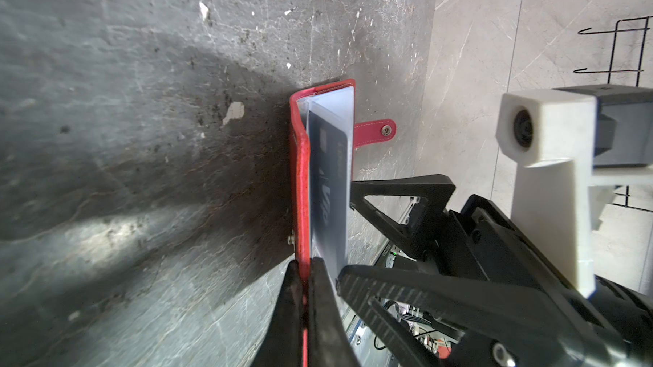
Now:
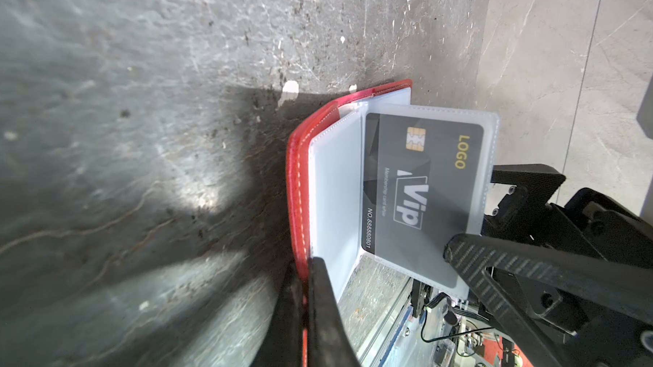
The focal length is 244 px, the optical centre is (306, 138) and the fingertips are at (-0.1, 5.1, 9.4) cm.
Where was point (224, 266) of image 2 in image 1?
[163, 276]
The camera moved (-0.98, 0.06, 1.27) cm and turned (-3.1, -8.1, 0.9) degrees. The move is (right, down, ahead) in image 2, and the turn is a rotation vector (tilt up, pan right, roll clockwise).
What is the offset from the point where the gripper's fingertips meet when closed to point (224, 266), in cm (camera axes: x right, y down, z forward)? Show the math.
In image 1: (163, 276)
Lens distortion: small
Corrected for the turn = (163, 276) rotated by (3.1, 8.1, -0.9) degrees = (211, 252)
Parallax in y = 252 - 266 = -14 px
Pixels from centre = 252 - 138 = 114 px
Depth = (focal length * move down - pixels from centre * move ahead) / parallax = (244 * 0.06 - 114 * 1.27) / (-14) = (14.64 - 144.78) / (-14) = -130.14 / (-14) = 9.3 cm
Right of the camera ≈ -3.1 cm
Down from the camera ≈ 4.6 cm
From the fingertips = (right, down, depth) - fingertips = (-3.1, 4.6, 9.3) - (-0.1, 5.1, 9.4) = (-3.0, -0.5, -0.1) cm
Between the fingers? maybe
